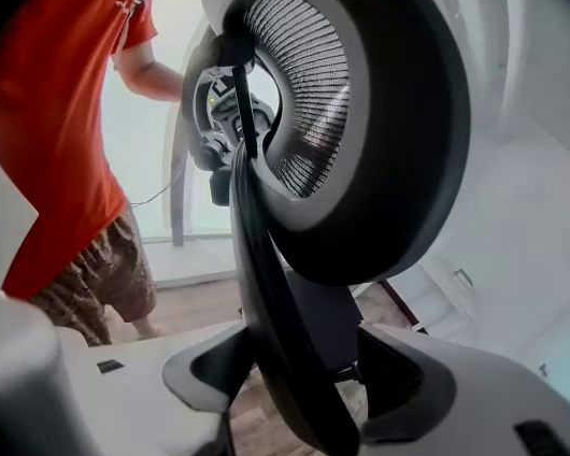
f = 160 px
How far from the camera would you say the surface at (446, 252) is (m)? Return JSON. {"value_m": 1.147}
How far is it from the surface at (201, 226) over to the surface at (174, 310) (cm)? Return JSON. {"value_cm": 58.7}
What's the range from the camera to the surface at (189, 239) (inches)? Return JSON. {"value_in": 43.8}
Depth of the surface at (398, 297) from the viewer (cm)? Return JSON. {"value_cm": 153.0}
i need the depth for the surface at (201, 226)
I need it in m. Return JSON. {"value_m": 1.133}
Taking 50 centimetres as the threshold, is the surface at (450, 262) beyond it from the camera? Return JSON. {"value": true}
